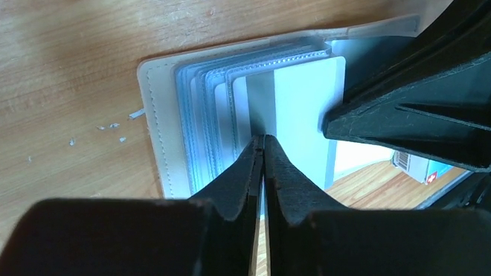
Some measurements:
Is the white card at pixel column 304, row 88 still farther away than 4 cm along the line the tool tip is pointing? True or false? False.
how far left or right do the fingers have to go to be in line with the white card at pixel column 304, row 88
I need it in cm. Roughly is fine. 2 cm right.
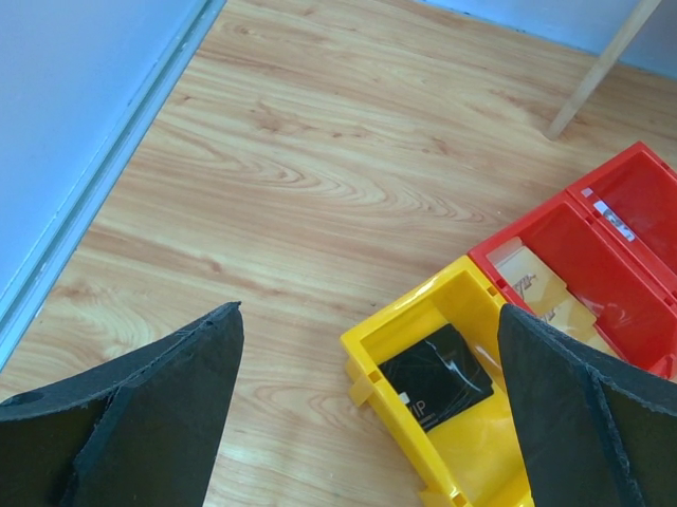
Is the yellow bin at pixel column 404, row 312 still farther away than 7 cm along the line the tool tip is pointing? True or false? True.
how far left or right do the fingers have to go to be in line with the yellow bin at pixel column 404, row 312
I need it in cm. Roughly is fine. 2 cm right.
